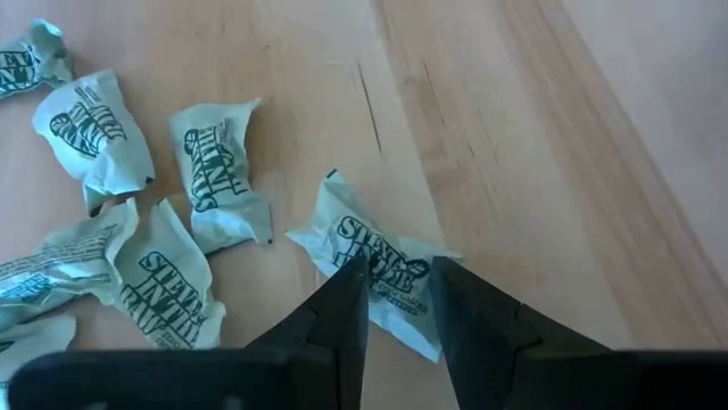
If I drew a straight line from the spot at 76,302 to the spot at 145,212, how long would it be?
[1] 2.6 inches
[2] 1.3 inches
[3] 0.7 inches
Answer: 2
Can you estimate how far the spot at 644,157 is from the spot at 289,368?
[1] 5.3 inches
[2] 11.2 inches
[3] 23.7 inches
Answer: 1
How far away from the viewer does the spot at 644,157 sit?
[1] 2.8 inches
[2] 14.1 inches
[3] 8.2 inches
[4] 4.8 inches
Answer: 4
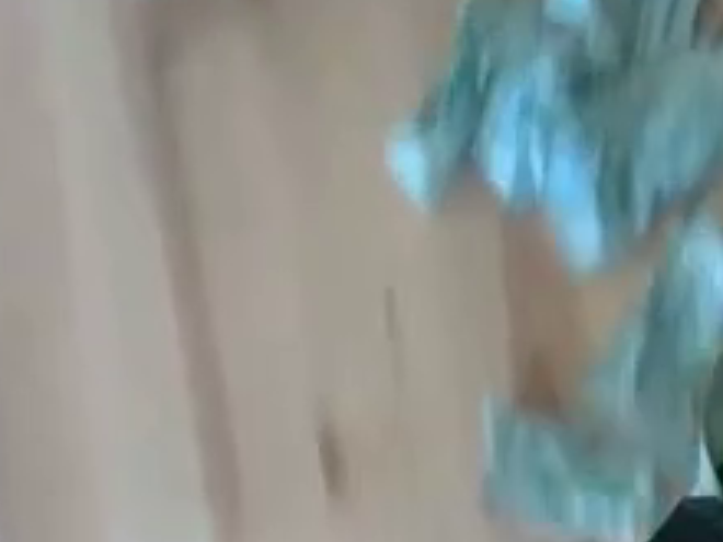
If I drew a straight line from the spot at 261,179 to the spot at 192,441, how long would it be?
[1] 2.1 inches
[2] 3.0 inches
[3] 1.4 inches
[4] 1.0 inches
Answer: 2
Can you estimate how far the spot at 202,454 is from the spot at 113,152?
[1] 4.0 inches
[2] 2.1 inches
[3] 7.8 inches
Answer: 1
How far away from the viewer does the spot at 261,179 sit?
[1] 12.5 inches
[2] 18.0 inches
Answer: 1
